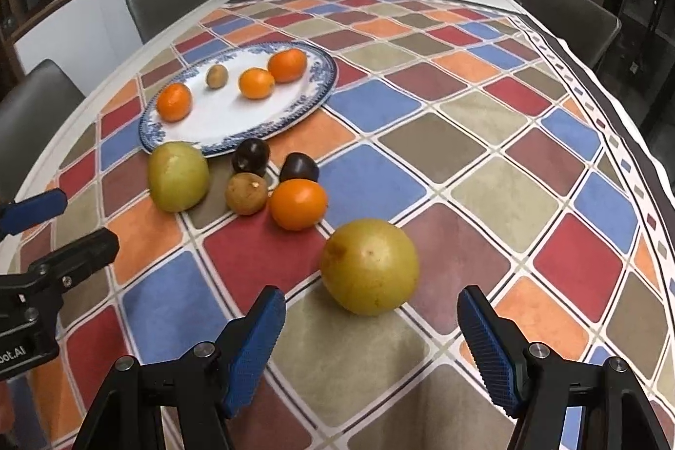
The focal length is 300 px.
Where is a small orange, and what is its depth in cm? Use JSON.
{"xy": [297, 203], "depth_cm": 16.8}
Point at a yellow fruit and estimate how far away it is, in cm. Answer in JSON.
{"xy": [370, 269], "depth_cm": 12.5}
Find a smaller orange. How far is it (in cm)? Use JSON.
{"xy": [175, 100], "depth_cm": 23.2}
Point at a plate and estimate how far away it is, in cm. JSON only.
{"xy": [221, 119], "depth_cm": 24.8}
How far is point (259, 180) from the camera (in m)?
0.18
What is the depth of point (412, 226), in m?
0.19
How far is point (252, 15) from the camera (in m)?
0.46
